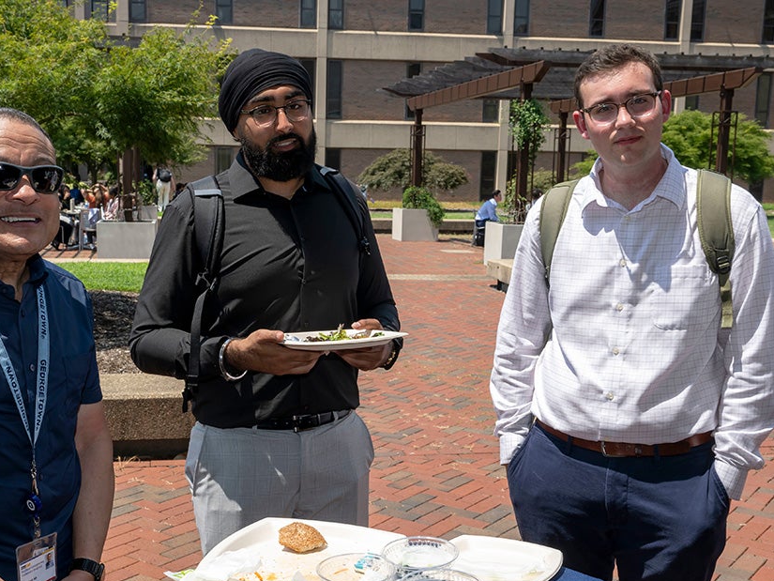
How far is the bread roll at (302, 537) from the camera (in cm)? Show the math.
Edge pixels: (278, 540), (326, 540)
True span ≈ 13.1 cm
Span in pixels = 326 - 278 = 48 px
Focal length ≈ 850 px
Distance from the camera = focal length × true span / span in pixels = 850 × 13.1 / 48 = 232.0 cm
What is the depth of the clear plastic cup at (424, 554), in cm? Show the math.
Edge pixels: (388, 560), (455, 545)
True span ≈ 16.9 cm
Span in pixels = √((455 - 388)² + (560 - 545)²) = 69 px
Distance from the camera = focal length × true span / span in pixels = 850 × 16.9 / 69 = 208.2 cm
